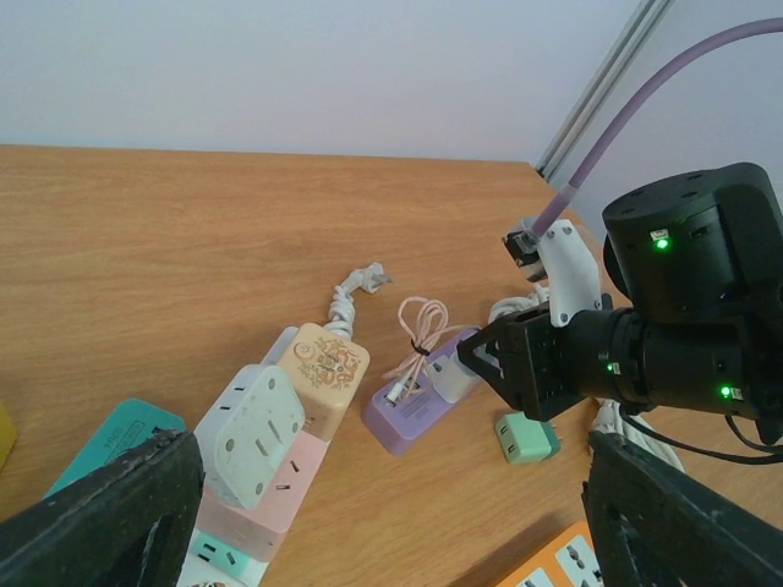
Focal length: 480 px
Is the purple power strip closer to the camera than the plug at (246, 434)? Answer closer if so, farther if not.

Farther.

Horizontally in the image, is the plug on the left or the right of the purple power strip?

Left.

